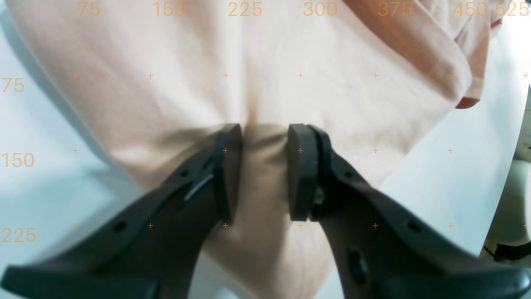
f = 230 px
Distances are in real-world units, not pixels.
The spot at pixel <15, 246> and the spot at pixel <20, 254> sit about 3 millimetres from each other.
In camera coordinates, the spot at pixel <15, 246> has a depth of 78 millimetres.
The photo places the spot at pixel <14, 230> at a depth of 78 millimetres.
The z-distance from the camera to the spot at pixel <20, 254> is 78 millimetres.
